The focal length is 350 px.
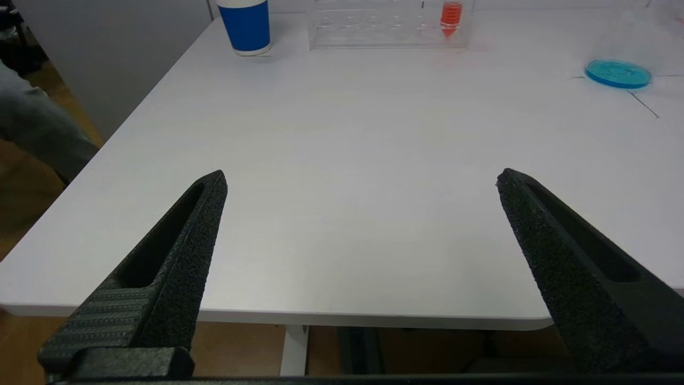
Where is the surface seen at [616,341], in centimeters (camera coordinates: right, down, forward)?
(5.5, 3.0, 6.8)

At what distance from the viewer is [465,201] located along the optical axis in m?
0.292

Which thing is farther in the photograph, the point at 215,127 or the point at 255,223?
the point at 215,127

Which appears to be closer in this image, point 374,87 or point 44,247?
point 44,247

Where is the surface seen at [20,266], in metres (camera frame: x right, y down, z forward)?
(-0.244, 0.058, 0.262)

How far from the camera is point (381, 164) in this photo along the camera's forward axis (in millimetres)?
331

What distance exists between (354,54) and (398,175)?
0.272 m

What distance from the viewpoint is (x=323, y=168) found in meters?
0.330

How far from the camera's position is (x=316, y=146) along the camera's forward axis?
35.4cm

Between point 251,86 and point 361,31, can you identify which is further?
point 361,31

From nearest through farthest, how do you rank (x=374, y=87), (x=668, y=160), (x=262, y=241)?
(x=262, y=241), (x=668, y=160), (x=374, y=87)

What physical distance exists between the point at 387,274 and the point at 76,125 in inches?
54.10

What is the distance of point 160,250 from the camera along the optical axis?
3.42 inches

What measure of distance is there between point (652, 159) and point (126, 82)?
3.275 ft

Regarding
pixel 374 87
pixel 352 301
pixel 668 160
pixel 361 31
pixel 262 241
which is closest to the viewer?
pixel 352 301

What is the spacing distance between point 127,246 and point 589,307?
29.7cm

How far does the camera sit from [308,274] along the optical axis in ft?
0.811

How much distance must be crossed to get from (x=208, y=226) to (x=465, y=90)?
0.398m

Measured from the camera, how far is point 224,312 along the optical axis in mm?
230

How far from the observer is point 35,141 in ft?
3.543

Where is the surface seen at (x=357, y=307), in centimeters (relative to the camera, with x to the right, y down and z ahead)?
(1.3, 7.7, 22.7)

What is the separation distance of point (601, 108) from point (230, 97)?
435 mm

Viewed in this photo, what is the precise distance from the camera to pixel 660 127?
1.159 ft
